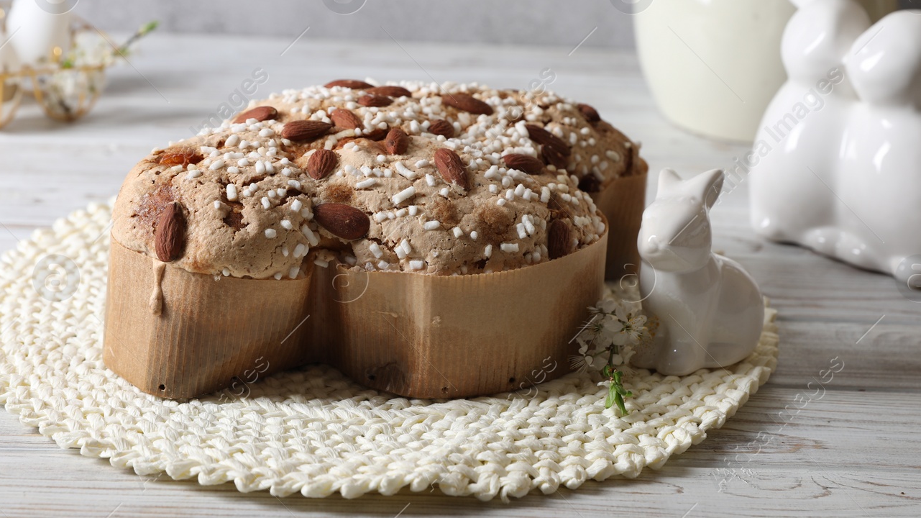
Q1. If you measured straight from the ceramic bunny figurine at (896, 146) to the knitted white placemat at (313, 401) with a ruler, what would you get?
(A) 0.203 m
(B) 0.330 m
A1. B

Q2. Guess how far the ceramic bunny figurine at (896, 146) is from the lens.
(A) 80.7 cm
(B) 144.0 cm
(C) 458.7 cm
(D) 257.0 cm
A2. A

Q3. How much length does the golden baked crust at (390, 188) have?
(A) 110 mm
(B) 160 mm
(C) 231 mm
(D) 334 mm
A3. C

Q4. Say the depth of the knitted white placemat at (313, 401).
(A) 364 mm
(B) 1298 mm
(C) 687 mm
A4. C

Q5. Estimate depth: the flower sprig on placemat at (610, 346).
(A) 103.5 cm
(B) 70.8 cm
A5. B

